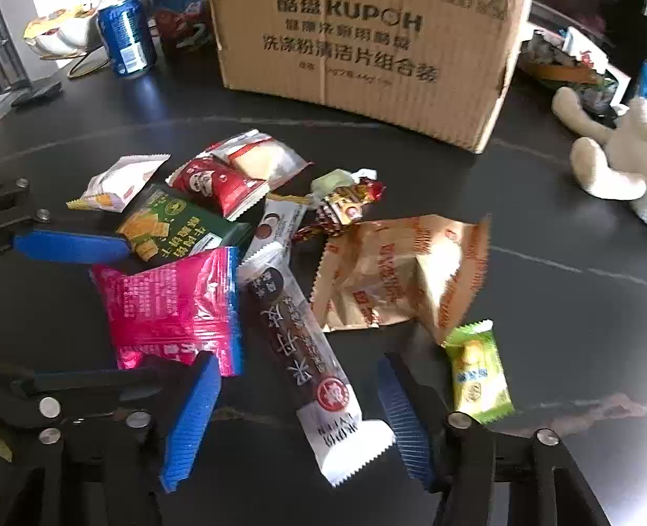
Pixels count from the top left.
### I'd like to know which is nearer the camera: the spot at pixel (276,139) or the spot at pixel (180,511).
spot at pixel (180,511)

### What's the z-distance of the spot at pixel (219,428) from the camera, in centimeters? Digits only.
12.4

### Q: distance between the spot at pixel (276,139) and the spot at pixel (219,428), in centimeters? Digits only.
19.5

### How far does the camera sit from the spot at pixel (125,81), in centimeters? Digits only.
31.1

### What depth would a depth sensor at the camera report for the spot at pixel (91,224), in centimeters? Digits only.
18.6

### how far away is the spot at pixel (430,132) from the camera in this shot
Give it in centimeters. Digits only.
22.1

